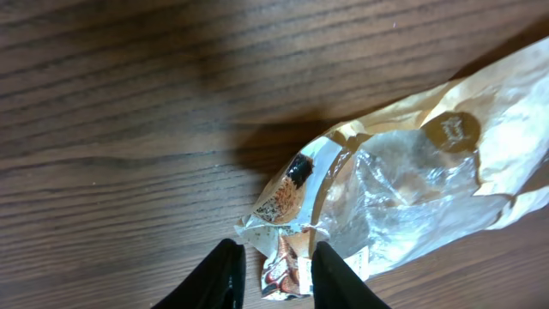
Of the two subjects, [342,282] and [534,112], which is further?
[534,112]

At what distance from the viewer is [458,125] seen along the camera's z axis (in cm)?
13.1

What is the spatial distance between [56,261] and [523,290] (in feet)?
1.330

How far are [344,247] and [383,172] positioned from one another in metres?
0.043

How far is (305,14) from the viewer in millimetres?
117

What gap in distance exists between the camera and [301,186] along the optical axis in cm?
11.8

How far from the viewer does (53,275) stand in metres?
0.155

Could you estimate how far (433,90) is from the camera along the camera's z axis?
0.146 m

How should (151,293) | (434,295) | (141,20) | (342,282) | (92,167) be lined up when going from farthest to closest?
(434,295) → (151,293) → (92,167) → (141,20) → (342,282)

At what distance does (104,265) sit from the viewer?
0.159 metres

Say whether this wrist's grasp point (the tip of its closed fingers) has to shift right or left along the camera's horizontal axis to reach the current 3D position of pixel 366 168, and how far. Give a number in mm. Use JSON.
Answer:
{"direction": "right", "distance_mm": 40}

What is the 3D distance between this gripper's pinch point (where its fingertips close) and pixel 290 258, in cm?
5.4

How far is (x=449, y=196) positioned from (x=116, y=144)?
15.9cm

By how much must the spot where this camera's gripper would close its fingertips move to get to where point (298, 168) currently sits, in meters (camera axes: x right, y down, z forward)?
(0.010, -0.028, 0.021)

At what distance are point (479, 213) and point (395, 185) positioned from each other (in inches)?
2.48

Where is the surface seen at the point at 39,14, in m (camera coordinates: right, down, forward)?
(-0.085, -0.051, 0.099)

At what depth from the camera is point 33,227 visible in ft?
0.455

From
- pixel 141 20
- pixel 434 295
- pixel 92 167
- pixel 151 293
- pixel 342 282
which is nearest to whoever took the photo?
pixel 342 282

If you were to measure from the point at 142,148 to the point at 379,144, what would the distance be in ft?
0.354

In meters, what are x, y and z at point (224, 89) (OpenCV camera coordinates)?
(-0.023, -0.029, 0.125)

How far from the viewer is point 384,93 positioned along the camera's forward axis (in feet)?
0.465

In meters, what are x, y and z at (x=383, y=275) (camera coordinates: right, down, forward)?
(0.085, 0.095, 0.220)

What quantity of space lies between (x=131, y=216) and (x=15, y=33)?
0.092 metres

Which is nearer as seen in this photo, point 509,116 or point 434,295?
point 509,116

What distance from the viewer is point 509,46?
143mm

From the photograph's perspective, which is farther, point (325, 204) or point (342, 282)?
point (325, 204)

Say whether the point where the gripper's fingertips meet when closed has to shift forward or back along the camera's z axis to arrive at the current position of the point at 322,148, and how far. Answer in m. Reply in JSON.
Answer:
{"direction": "forward", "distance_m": 0.019}
